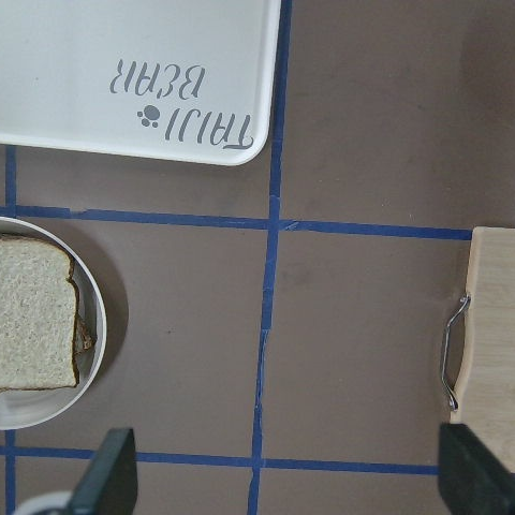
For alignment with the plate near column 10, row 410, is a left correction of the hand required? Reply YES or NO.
YES.
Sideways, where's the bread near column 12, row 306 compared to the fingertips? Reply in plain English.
218mm left to line up with the bread near column 12, row 306.
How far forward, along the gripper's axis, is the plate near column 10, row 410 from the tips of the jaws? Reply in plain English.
Close to 310mm.
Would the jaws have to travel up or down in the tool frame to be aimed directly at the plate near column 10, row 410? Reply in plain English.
In the tool frame, the vertical direction toward the plate near column 10, row 410 is down.
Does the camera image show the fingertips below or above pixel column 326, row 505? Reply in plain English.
In the camera image, the fingertips are above pixel column 326, row 505.
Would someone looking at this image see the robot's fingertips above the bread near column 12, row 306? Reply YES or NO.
NO.
